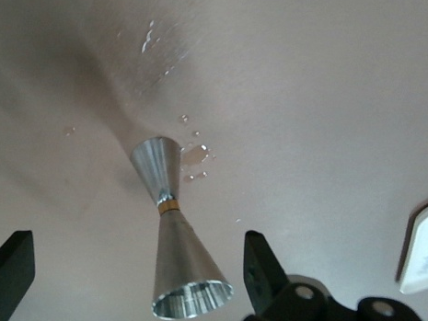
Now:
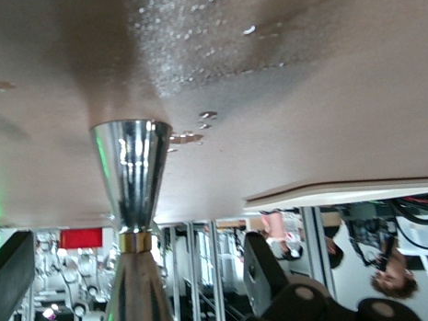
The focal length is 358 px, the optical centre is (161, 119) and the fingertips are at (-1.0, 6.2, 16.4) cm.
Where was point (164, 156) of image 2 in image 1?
[178, 163]
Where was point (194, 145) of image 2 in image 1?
[213, 162]
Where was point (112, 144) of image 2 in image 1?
[141, 160]
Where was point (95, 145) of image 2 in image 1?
[138, 172]
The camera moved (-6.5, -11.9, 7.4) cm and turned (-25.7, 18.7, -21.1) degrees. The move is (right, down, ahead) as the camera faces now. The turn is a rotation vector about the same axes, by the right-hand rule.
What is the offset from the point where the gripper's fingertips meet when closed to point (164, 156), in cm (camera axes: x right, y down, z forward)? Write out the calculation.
Same point in image 1: (178, 163)
Lens distortion: small
Without the rotation = (178, 163) rotated by (25.7, -18.7, 21.1) degrees = (70, -21)
Disparity in y = -21 - 156 = -177 px
Pixels from centre = -21 - 119 = -140 px
Depth = (focal length × move down - pixels from centre × move ahead) / disparity = (358 × (-11.9) - (-140) × 7.4) / (-177) = (-4260.2 - (-1036)) / (-177) = -3224.2 / (-177) = 18.2 cm
Right of the camera = (x - centre x) × depth / focal length = (164 - 161) × 18.2 / 358 = 0.2 cm
Down from the camera = (y - centre y) × depth / focal length = (156 - 119) × 18.2 / 358 = 1.9 cm
From the fingertips = (right, down, depth) - fingertips = (0.2, 1.9, 18.2) - (-1.0, 6.2, 16.4) = (1.2, -4.3, 1.8) cm
Between the fingers? no
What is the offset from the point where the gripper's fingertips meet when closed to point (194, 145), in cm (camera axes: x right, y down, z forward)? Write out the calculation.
Same point in image 1: (213, 162)
Lens distortion: small
Without the rotation = (213, 162) rotated by (25.7, -18.7, 21.1) degrees = (107, -7)
Disparity in y = -7 - 145 = -152 px
Pixels from centre = -7 - 119 = -126 px
Depth = (focal length × move down - pixels from centre × move ahead) / disparity = (358 × (-11.9) - (-126) × 7.4) / (-152) = (-4260.2 - (-932.4)) / (-152) = -3327.8 / (-152) = 21.9 cm
Right of the camera = (x - centre x) × depth / focal length = (194 - 161) × 21.9 / 358 = 2.0 cm
Down from the camera = (y - centre y) × depth / focal length = (145 - 119) × 21.9 / 358 = 1.6 cm
From the fingertips = (right, down, depth) - fingertips = (2.0, 1.6, 21.9) - (-1.0, 6.2, 16.4) = (3.0, -4.6, 5.5) cm
Between the fingers? no
